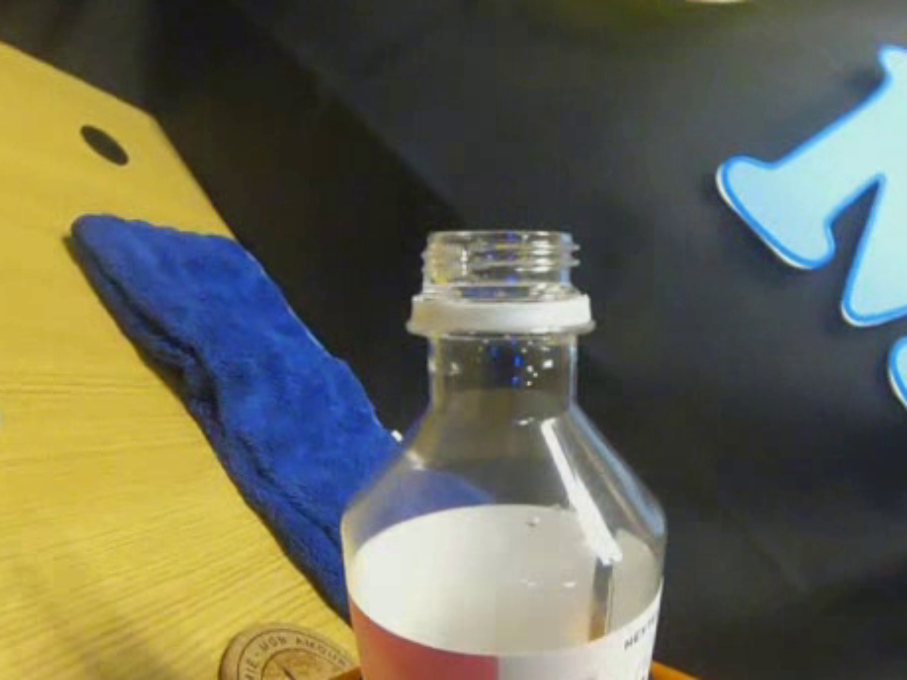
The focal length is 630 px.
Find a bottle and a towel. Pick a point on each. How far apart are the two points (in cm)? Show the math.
Bottle: at (500, 530), depth ≈ 8.8 cm
Towel: at (271, 392), depth ≈ 34.8 cm
Gap across the image ≈ 13.4 cm
Depth gap = 34.8 - 8.8 = 26.0 cm
Straight-line distance = √(gap across the image² + depth gap²) = √(13.4² + 26.0²) = 29.2 cm
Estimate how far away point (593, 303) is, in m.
0.479
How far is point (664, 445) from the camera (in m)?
0.469
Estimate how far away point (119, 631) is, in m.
0.181
